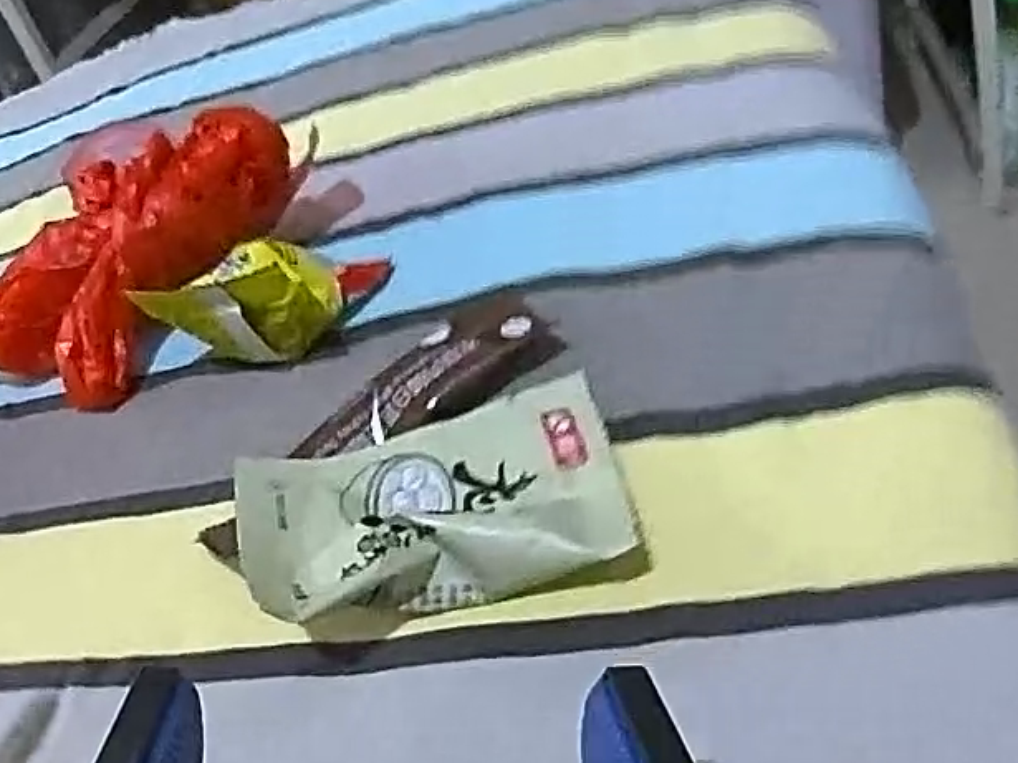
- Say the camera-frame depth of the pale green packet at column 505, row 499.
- The pale green packet at column 505, row 499 sits about 8.1 in away.
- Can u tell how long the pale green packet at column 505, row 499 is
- Maybe 3.0 in.
